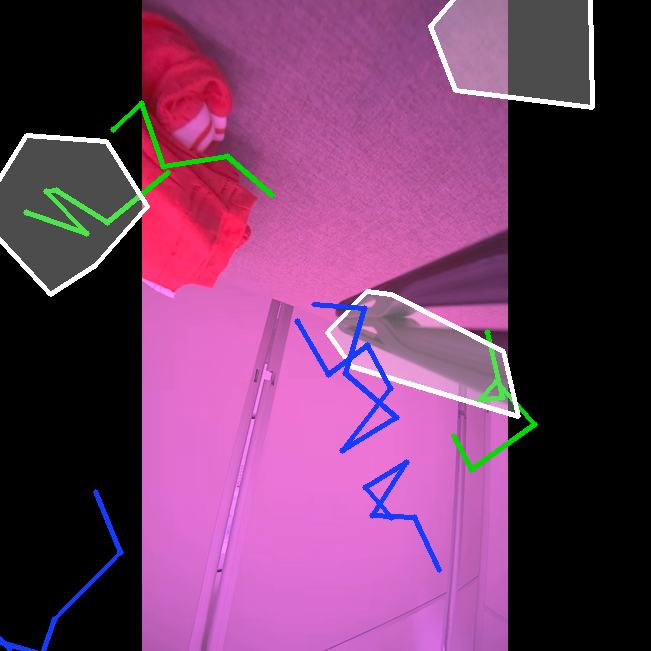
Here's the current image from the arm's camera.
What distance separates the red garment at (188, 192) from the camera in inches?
4.4
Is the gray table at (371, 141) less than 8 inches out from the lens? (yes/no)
Yes
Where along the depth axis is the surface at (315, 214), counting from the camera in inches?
7.5
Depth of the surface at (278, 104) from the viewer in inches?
4.8
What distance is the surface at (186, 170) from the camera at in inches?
4.4
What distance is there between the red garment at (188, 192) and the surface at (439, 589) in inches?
57.1
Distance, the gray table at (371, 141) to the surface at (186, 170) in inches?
3.7
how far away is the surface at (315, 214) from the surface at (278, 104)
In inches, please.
3.0
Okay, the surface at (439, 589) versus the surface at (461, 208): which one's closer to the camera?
surface at (461, 208)
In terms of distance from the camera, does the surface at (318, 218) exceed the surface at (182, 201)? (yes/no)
Yes
